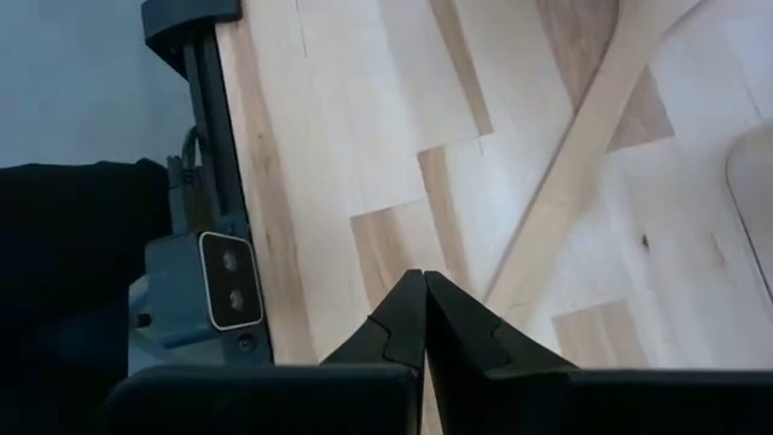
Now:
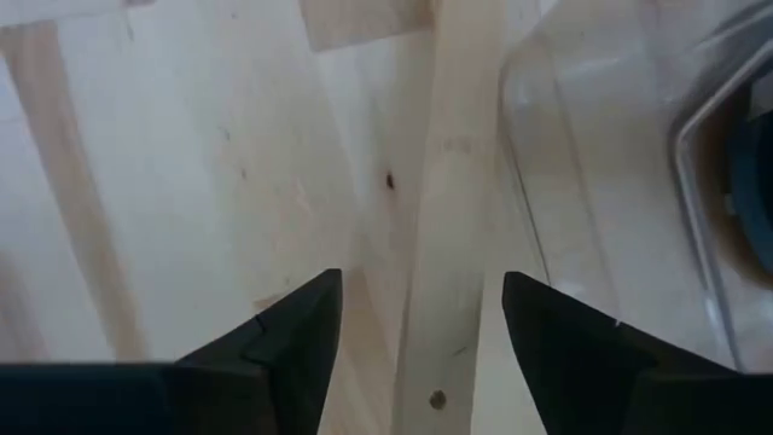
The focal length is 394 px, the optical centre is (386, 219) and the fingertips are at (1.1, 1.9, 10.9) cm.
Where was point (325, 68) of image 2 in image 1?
[610, 163]
